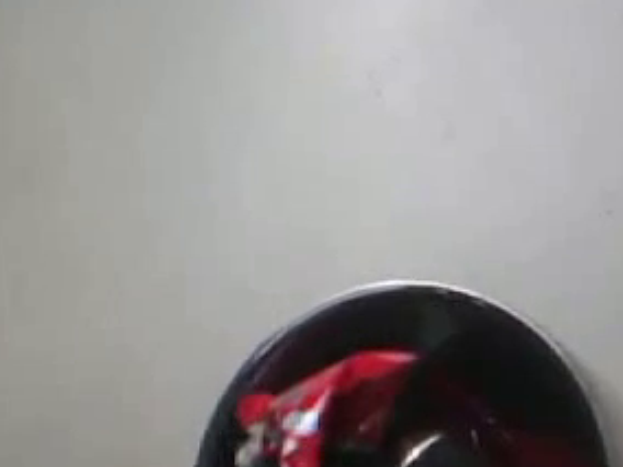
From the look of it, the spot at <613, 393> is 23 centimetres from the camera.
Measured in 3D, the distance from the spot at <505, 323> to the spot at <428, 237> is 9 centimetres.
From the look of it, the spot at <505, 323> is 17 centimetres from the camera.
From the look of it, the spot at <428, 237> is 26 centimetres from the camera.
